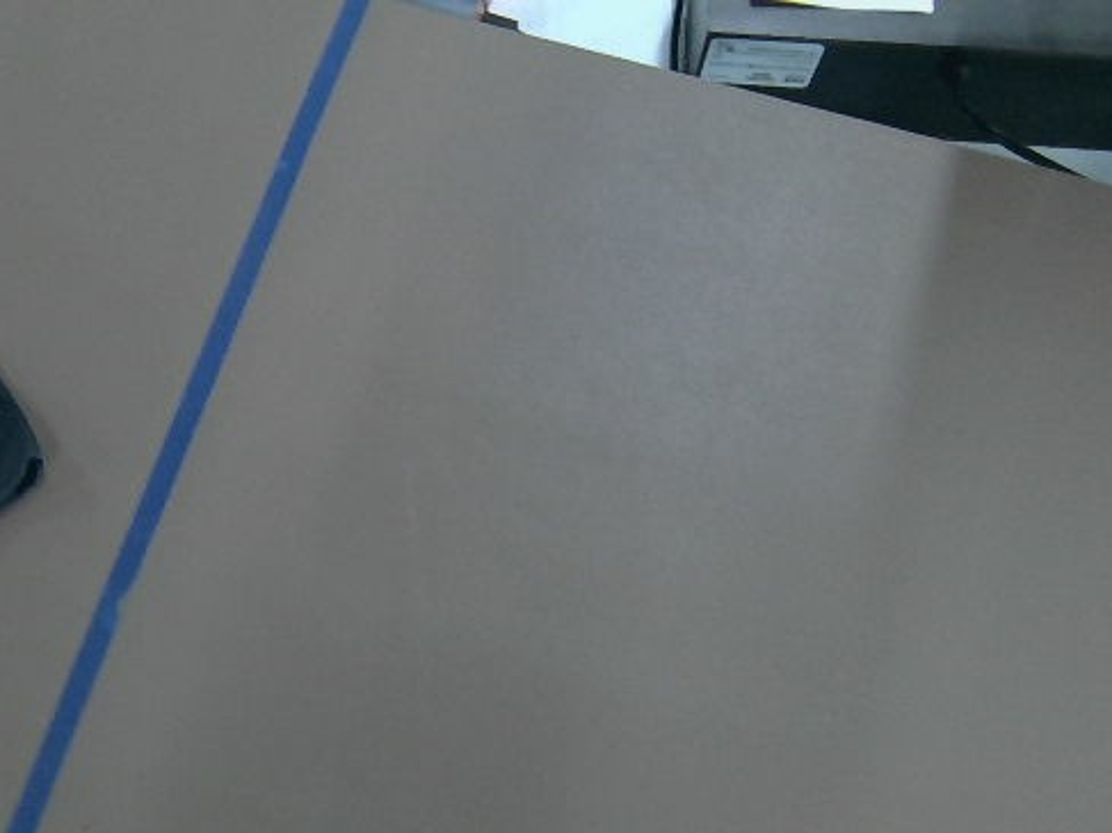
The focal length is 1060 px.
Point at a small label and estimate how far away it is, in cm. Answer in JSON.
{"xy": [759, 62], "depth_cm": 48.3}
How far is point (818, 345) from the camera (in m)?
0.398
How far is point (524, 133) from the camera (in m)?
0.422
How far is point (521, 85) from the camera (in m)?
0.426
